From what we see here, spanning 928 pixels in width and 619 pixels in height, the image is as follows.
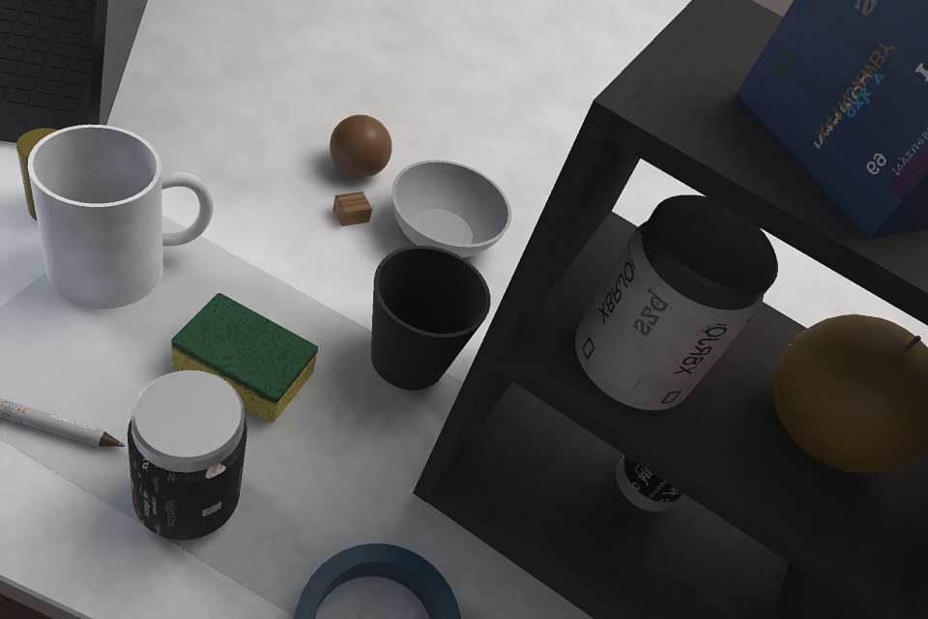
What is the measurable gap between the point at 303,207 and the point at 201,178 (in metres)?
0.090

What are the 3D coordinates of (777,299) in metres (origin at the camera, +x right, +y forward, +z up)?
(0.310, 0.806, 0.010)

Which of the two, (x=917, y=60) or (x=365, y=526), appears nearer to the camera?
(x=917, y=60)

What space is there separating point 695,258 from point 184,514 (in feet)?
1.046

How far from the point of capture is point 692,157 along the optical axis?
0.314 metres

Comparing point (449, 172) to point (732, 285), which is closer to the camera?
point (732, 285)

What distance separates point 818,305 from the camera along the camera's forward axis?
0.817m

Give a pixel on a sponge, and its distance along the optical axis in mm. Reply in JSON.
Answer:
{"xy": [246, 354], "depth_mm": 563}

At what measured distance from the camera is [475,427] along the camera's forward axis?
22.33 inches

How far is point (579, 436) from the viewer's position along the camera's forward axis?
0.619 meters

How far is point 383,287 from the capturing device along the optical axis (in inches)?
23.54

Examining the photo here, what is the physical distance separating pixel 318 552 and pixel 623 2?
900 mm

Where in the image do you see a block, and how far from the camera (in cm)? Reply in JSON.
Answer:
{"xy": [352, 209], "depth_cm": 70.1}

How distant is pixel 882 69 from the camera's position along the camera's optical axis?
293 millimetres

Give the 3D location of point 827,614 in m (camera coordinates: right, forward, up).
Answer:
(0.218, 0.489, -0.183)

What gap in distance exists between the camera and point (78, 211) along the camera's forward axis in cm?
52.0

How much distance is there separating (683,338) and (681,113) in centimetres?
11.0

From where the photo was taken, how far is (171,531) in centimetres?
48.8

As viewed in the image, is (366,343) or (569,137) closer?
(366,343)
